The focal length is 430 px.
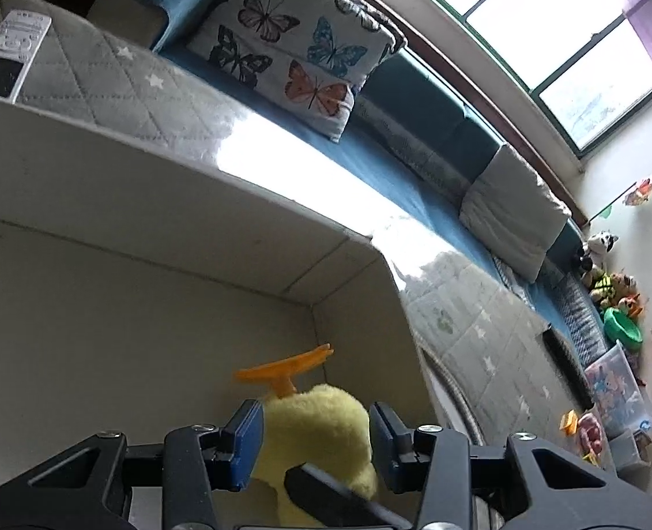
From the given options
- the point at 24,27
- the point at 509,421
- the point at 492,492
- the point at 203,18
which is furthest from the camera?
the point at 203,18

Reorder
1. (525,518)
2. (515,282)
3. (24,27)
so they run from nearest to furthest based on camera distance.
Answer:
(525,518), (24,27), (515,282)

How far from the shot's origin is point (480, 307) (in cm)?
50.6

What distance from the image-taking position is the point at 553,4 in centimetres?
202.1

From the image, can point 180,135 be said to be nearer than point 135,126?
No

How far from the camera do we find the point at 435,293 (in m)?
0.441

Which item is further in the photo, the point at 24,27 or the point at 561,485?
the point at 24,27

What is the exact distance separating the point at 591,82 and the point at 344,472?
313.2cm

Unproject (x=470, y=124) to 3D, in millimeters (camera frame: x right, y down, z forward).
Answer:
(636, -629, 1753)

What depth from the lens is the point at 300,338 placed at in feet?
0.861

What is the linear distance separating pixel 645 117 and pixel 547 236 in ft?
4.962

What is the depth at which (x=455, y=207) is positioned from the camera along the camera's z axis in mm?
1921

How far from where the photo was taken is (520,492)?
0.068 metres

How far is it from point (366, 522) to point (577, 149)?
10.649 ft

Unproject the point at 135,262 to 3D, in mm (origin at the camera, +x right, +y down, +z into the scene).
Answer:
(-101, -3, 211)

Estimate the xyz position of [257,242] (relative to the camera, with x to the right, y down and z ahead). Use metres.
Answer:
(-0.036, -0.012, 0.228)

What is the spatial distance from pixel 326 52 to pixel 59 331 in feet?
4.533

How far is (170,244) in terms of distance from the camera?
0.213 meters

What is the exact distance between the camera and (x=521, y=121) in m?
2.397

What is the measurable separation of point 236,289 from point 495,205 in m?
1.857

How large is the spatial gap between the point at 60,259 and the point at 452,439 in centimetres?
18.7

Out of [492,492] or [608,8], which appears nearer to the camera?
[492,492]

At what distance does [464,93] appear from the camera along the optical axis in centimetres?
200.5
